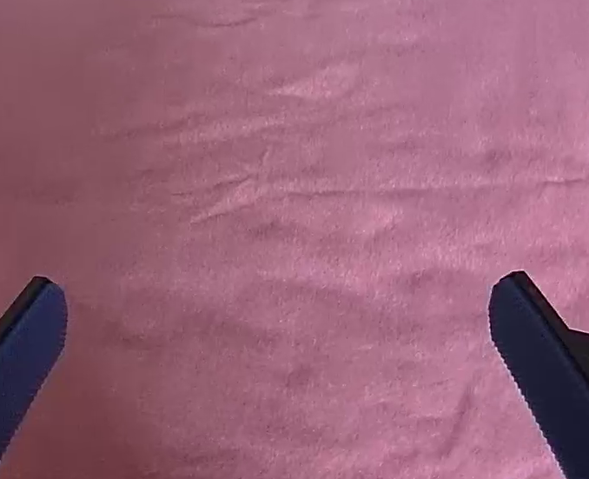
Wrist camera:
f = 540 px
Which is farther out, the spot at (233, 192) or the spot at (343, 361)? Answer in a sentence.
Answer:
Of the spot at (233, 192) and the spot at (343, 361), the one sitting further away is the spot at (233, 192).
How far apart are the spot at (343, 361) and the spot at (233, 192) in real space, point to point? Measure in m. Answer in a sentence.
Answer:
The Euclidean distance from the spot at (343, 361) to the spot at (233, 192) measures 0.175 m.
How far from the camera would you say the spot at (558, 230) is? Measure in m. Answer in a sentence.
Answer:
The camera is separated from the spot at (558, 230) by 0.390 m.
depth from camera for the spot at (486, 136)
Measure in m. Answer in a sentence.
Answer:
The camera's distance to the spot at (486, 136) comes out to 0.434 m.
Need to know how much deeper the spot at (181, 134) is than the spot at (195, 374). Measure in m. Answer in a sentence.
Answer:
Behind the spot at (195, 374), at a greater camera distance, sits the spot at (181, 134), by 0.098 m.
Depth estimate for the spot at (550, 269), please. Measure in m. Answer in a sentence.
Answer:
The camera sees the spot at (550, 269) at a depth of 0.380 m.
